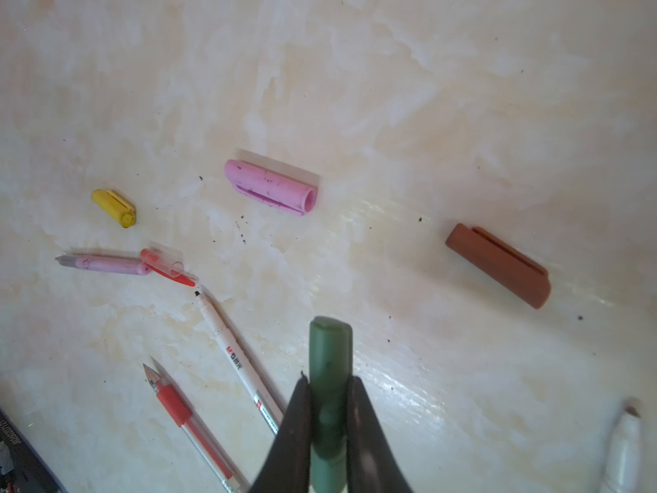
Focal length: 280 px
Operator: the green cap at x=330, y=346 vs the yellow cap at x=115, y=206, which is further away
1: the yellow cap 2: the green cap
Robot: 1: the yellow cap
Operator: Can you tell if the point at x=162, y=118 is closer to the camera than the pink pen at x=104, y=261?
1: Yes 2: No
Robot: 1: Yes
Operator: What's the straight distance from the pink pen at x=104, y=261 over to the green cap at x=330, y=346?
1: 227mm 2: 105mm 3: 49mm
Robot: 1: 227mm
